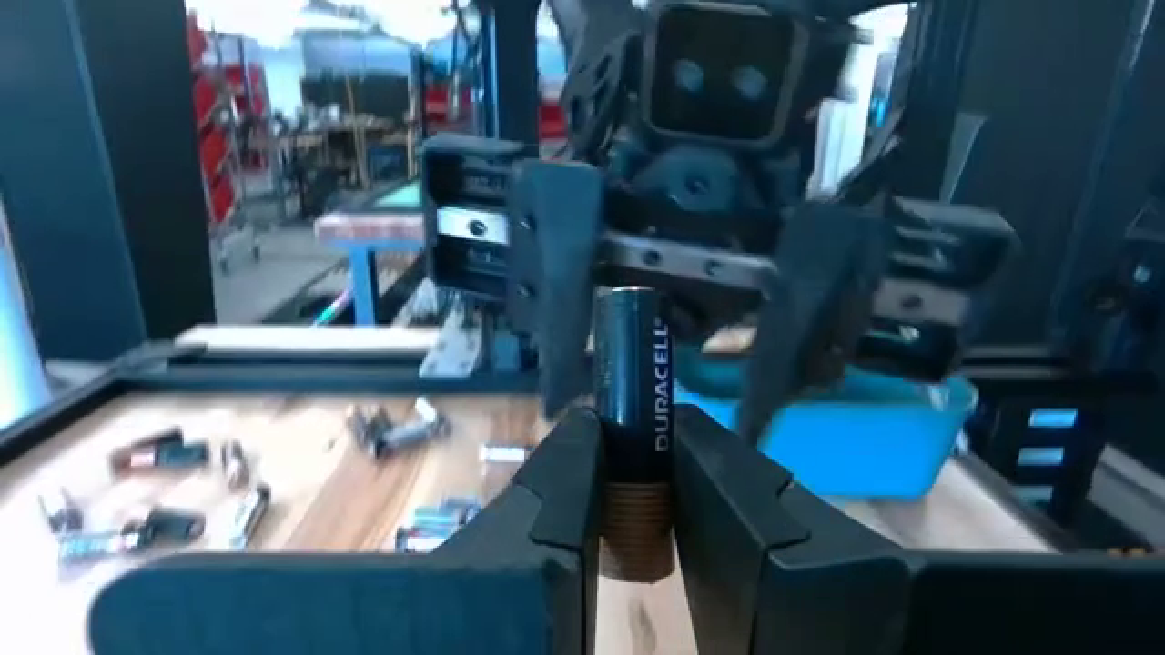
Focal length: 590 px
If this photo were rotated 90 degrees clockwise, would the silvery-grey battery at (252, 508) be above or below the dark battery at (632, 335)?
Above

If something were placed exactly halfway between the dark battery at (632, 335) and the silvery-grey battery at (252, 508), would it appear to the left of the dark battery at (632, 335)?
Yes

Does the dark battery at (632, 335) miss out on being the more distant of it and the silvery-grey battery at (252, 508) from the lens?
Yes

